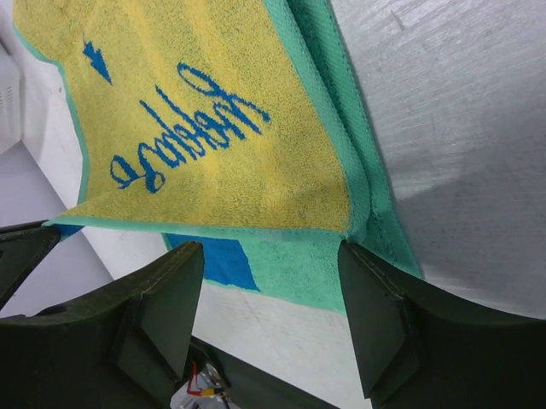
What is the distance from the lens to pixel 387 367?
0.088 m

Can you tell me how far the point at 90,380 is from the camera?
6.1 centimetres

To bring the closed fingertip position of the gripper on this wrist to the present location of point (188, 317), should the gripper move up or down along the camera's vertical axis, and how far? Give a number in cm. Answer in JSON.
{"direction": "down", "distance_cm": 2.3}

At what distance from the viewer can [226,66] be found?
0.155m

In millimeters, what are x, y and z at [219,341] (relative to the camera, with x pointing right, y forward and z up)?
(-63, 407, -168)

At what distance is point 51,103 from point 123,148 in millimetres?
227

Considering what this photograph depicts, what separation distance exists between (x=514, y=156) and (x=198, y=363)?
1.679ft

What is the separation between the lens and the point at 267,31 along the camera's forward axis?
0.131 m

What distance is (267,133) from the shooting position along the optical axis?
159 millimetres

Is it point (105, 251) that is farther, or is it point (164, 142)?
point (105, 251)

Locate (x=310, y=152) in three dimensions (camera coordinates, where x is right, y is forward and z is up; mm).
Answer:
(17, 147, 22)

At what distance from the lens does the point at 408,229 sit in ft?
0.448

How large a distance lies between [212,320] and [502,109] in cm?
35.5

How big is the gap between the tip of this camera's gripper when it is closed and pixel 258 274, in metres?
0.098

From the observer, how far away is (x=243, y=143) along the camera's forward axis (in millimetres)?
175

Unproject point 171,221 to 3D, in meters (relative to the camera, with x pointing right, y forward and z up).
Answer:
(-0.063, 0.213, -0.012)

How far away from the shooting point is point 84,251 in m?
0.723

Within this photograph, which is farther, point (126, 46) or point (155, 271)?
point (126, 46)

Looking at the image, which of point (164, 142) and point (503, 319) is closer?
point (503, 319)

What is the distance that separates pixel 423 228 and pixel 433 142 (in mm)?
36

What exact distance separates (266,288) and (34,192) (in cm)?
64.6

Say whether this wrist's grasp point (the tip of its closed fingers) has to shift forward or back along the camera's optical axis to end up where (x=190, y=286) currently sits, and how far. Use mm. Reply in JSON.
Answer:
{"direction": "back", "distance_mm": 22}

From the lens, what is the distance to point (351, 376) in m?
0.227

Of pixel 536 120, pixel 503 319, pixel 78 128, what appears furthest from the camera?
pixel 78 128

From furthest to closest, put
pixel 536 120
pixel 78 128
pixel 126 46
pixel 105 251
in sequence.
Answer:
pixel 105 251
pixel 78 128
pixel 126 46
pixel 536 120

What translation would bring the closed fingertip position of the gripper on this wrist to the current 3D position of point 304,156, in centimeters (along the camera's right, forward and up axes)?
(1.8, 0.1, 4.0)

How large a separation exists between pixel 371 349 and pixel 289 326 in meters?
0.161
